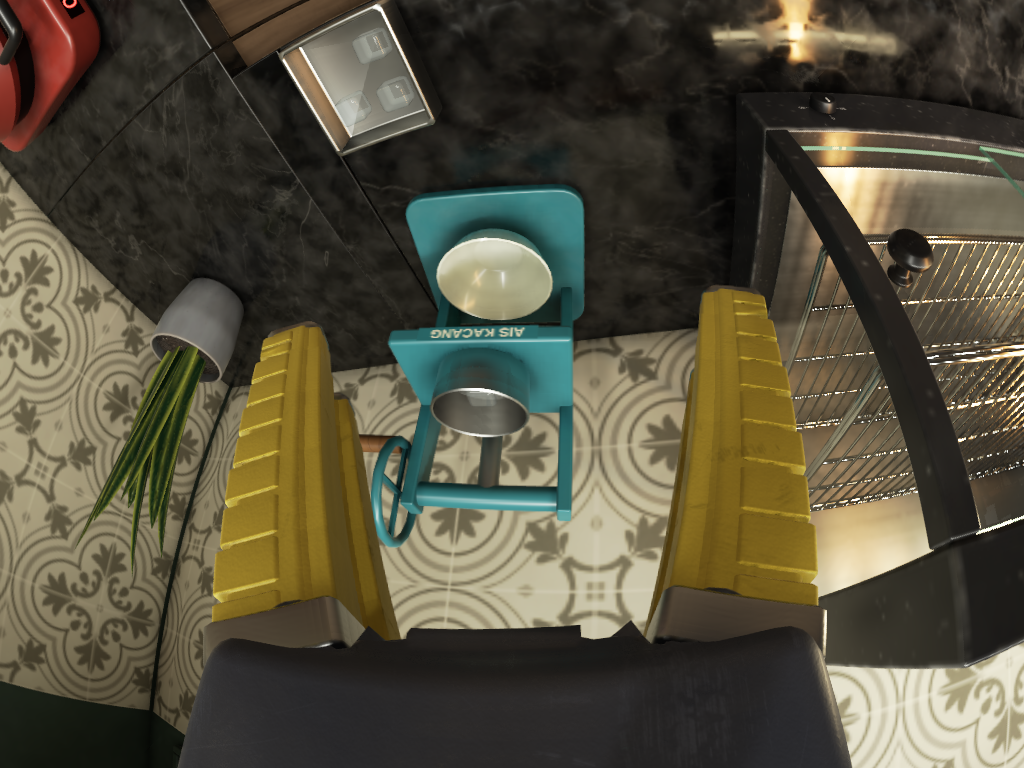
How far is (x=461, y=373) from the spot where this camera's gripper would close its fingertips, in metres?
0.279

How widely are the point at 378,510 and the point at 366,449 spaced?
0.370 ft

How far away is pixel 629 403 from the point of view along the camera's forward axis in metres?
0.653

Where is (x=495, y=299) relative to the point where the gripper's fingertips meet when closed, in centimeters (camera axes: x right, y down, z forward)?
(-2.2, -10.4, 44.9)

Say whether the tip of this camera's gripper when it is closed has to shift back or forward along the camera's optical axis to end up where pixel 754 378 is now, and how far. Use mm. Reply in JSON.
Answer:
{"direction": "back", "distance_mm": 57}

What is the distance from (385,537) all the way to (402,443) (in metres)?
0.111

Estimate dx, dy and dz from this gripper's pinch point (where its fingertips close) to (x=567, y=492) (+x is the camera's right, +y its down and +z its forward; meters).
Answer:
(0.057, 0.122, 0.313)

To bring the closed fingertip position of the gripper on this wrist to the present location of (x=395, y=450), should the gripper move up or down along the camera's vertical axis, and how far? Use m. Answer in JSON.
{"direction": "down", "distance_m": 0.088}

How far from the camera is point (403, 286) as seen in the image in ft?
2.158

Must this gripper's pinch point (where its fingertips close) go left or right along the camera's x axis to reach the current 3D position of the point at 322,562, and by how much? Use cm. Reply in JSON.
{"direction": "left", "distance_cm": 3.2}

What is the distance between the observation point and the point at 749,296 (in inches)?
4.68

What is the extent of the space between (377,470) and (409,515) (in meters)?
0.118

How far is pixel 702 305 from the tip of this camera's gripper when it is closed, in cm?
6.2

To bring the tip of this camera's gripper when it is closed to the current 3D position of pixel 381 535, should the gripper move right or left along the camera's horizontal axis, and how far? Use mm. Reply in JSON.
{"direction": "left", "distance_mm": 138}

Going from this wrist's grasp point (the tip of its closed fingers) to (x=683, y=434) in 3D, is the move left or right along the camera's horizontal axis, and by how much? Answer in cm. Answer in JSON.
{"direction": "right", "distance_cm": 4.9}

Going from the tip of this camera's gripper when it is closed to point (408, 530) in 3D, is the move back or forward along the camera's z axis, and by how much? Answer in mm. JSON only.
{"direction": "forward", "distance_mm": 371}

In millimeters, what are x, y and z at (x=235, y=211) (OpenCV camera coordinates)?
(-394, -246, 531)

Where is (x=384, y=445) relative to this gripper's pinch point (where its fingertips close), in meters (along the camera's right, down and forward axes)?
(-0.138, 0.075, 0.328)

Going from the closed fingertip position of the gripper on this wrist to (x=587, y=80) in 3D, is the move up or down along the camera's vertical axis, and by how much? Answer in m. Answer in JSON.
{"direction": "up", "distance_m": 0.294}

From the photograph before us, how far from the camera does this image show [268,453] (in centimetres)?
8.7
